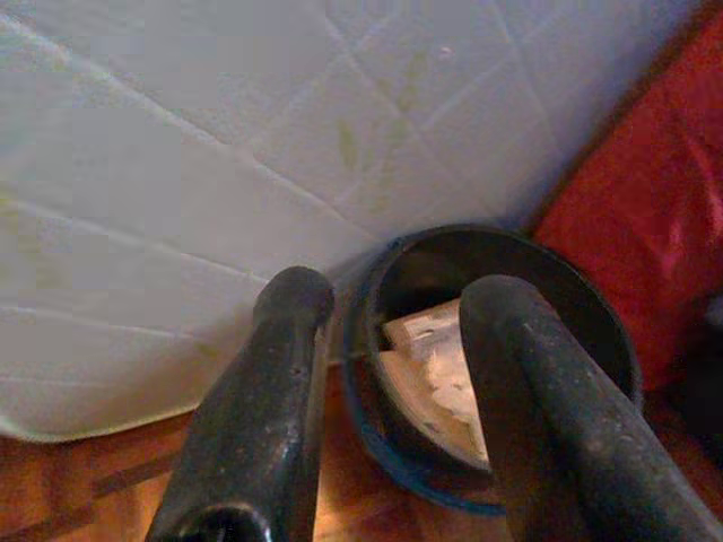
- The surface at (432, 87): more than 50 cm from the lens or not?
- No.
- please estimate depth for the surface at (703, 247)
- Close to 39.3 cm.
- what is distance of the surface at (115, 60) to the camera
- Approximately 20.1 cm.
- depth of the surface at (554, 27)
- Close to 29.3 cm.
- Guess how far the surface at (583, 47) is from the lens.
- Its depth is about 31.8 cm.
